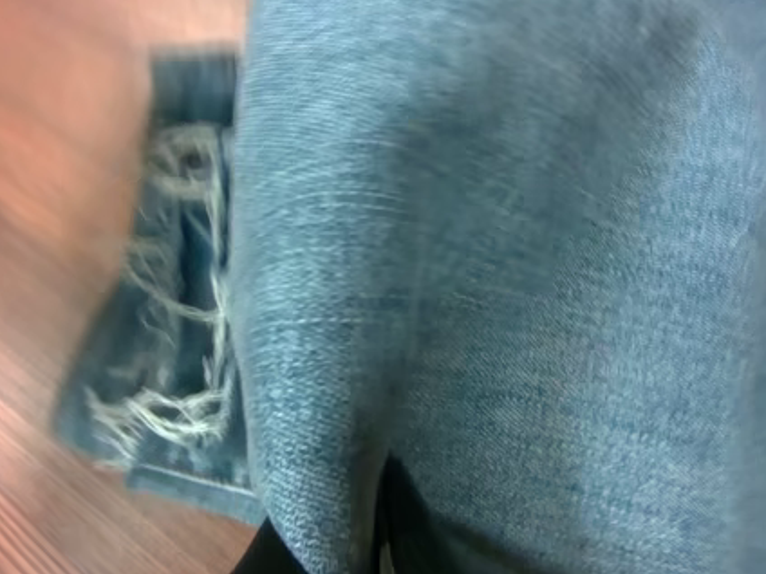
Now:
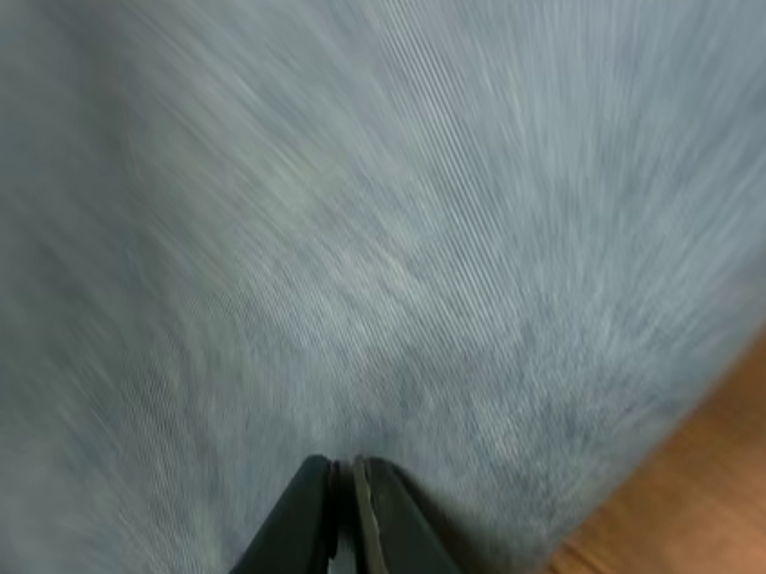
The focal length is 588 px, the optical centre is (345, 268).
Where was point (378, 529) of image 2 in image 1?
on the gripper
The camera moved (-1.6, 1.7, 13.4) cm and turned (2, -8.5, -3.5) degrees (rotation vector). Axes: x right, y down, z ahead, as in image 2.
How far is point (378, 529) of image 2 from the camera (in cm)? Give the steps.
In image 1: it moves with the camera, so can't triangulate
Depth by eye ≈ 7.0 cm
